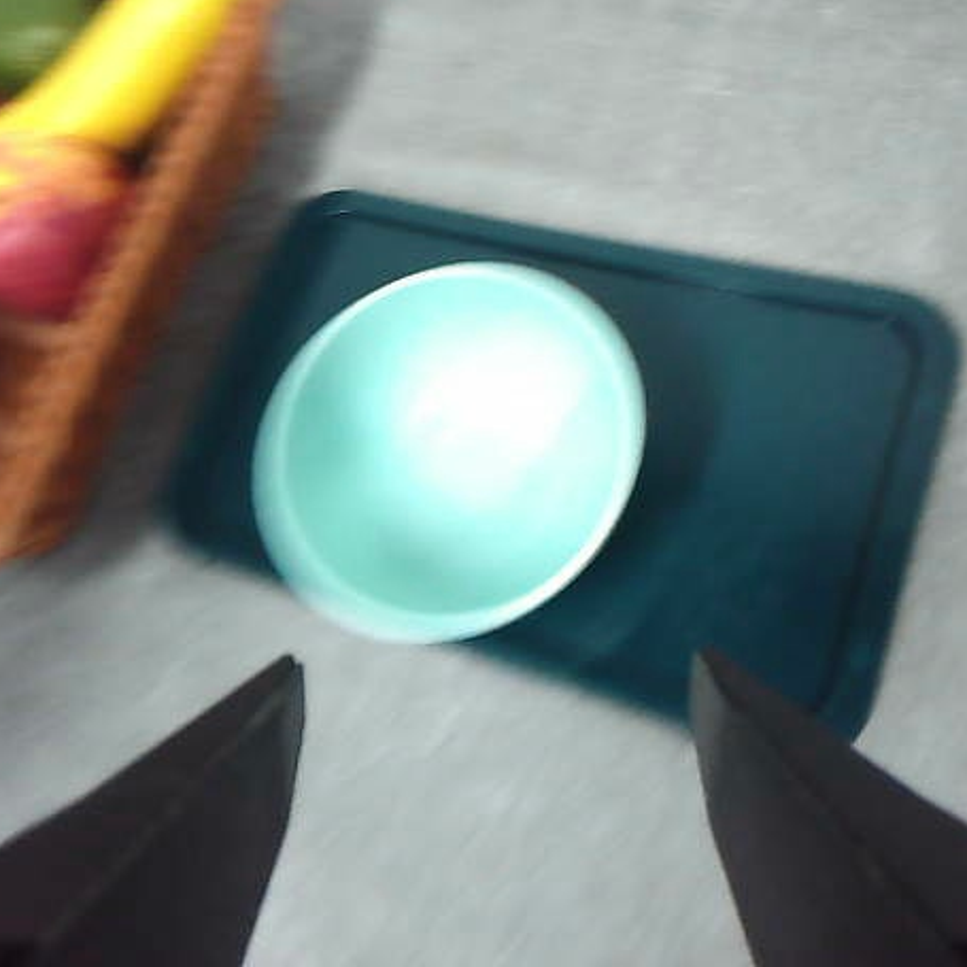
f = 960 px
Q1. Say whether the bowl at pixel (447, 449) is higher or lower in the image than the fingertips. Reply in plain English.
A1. The bowl at pixel (447, 449) is higher in the image.

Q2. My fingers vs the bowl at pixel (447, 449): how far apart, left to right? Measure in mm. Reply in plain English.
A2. The arm's lateral step to align the jaws with the bowl at pixel (447, 449) is 17 mm left.

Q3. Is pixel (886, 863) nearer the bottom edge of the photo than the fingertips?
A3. Yes.

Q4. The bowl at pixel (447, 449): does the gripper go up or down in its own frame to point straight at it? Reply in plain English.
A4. In gripper coordinates, pointing straight at the bowl at pixel (447, 449) requires the gripper to move down.

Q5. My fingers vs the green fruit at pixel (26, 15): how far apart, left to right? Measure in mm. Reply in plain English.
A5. The arm's lateral step to align the jaws with the green fruit at pixel (26, 15) is 203 mm left.

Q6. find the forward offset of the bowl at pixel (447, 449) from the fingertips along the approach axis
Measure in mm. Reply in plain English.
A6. Projected onto the approach axis, the distance from the fingertips to the bowl at pixel (447, 449) comes to 230 mm.

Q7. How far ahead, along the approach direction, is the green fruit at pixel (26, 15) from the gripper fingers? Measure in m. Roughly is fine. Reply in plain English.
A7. The axial distance from the jaws to the green fruit at pixel (26, 15) is 0.36 m.

